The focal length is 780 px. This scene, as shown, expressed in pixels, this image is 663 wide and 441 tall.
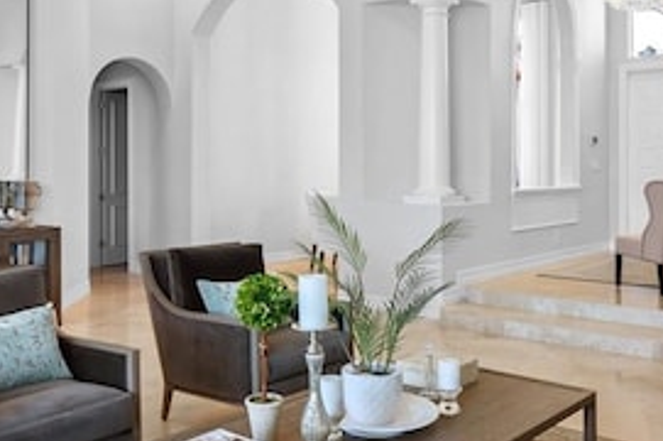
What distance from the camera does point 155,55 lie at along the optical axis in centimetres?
768

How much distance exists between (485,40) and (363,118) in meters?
1.32

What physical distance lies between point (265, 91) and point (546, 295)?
459cm

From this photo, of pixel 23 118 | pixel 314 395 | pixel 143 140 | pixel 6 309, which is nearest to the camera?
pixel 314 395

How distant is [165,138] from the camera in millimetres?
8043

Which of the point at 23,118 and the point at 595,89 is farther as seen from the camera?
the point at 595,89

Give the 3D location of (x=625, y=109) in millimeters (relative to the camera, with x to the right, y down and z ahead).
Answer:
(3260, -1246, 8585)

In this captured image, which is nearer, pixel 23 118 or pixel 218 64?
pixel 23 118

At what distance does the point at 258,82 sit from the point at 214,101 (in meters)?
0.73

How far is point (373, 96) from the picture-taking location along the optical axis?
21.6ft

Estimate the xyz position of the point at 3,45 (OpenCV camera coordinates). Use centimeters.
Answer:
(-258, -138, 604)

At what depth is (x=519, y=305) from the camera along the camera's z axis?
6.00 metres

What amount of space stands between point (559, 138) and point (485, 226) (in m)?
2.18

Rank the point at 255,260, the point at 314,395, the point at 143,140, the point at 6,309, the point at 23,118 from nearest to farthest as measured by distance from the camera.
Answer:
the point at 314,395, the point at 6,309, the point at 255,260, the point at 23,118, the point at 143,140

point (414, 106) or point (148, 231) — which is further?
point (148, 231)

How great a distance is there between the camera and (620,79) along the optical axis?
28.2 ft

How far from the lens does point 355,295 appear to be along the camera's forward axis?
244 cm

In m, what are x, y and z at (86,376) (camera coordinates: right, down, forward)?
(-0.95, 0.60, 3.04)

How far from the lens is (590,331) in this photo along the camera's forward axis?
5.28 metres

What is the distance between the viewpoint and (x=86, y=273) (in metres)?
7.08

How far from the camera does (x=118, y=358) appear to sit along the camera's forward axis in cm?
293

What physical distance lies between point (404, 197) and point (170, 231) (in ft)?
9.48

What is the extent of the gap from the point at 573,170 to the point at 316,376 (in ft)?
21.9
